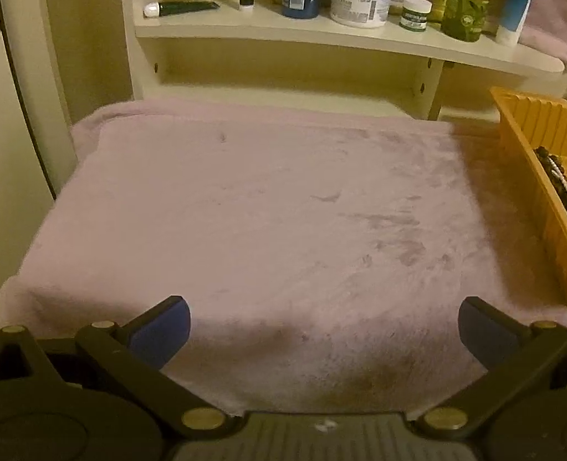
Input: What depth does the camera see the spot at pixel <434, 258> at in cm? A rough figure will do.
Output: 30 centimeters
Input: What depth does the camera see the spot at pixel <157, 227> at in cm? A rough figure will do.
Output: 31 centimeters
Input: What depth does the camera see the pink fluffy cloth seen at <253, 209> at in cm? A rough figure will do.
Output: 32 centimeters
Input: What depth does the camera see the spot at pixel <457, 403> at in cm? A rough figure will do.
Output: 6 centimeters
